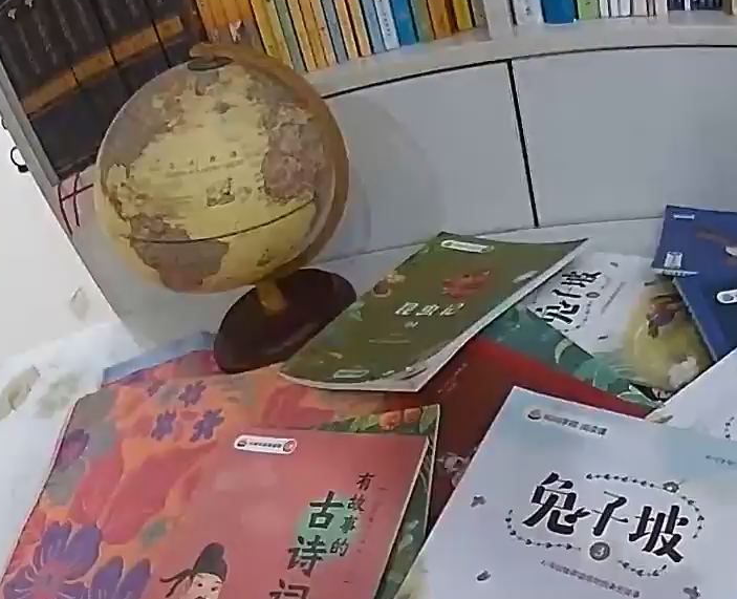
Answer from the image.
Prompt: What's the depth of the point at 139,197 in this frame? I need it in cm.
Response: 43.7 cm

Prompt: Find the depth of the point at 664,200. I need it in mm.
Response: 563 mm

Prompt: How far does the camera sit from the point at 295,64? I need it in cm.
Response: 60.5 cm

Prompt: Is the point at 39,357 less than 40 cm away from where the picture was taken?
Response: no

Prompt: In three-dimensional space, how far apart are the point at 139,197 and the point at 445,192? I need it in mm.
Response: 291 mm

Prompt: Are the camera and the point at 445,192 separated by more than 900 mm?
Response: no

